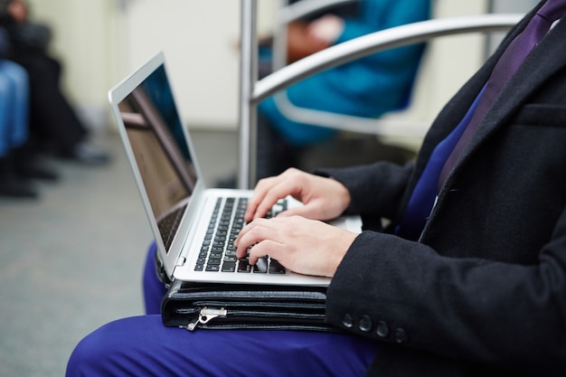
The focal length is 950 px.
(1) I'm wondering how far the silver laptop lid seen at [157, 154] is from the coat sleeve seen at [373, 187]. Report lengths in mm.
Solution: roughly 332 mm
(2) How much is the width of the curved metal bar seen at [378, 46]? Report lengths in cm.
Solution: Maybe 3.2 cm.
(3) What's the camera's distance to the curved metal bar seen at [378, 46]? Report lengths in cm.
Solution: It's about 153.5 cm away.
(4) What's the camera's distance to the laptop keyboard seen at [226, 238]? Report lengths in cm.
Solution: Roughly 133.0 cm.
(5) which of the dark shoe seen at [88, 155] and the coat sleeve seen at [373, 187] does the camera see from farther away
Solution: The dark shoe, it's more distant.
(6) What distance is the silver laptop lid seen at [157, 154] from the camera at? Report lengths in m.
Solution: I'd estimate 1.350 m.
